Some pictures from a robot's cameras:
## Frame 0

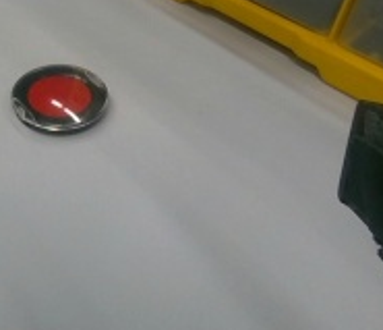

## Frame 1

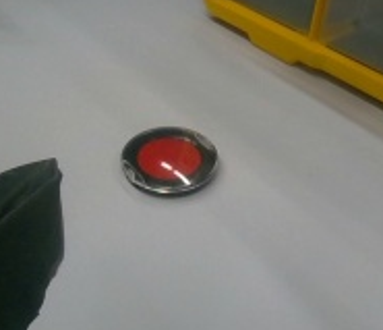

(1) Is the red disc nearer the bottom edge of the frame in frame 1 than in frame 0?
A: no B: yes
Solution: B: yes
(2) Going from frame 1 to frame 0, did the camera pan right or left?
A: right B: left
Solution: A: right
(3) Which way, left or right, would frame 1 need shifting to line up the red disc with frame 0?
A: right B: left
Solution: B: left
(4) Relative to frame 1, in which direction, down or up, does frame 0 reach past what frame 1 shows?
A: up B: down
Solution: B: down
